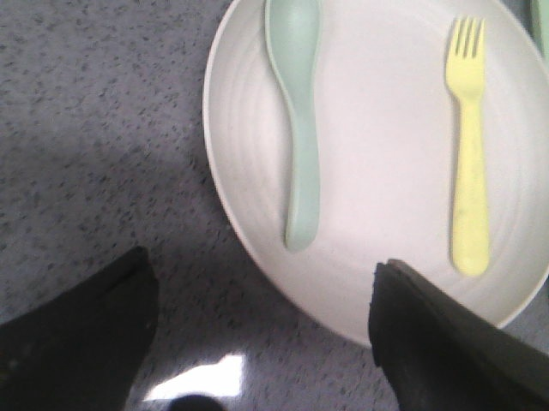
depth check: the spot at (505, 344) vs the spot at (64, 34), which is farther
the spot at (64, 34)
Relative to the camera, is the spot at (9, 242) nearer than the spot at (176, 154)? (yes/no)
yes
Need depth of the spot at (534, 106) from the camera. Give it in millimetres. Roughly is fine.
282 millimeters
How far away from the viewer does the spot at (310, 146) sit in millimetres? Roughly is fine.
226 millimeters
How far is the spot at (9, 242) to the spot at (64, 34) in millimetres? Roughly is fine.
106 millimeters
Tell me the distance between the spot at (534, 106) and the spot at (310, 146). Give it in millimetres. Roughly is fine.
167 millimeters
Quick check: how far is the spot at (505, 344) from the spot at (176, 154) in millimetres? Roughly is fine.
175 millimeters
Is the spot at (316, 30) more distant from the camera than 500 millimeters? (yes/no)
no
